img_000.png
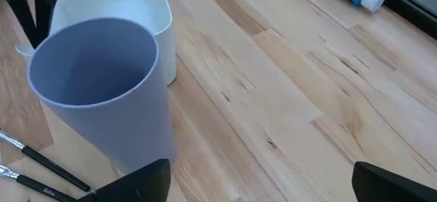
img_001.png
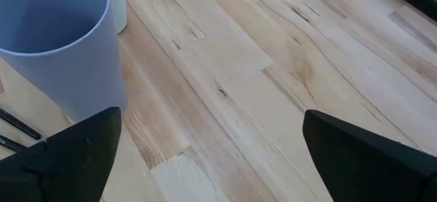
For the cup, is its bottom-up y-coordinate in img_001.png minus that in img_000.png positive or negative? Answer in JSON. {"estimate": "positive"}
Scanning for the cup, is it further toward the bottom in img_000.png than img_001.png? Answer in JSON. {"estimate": "yes"}
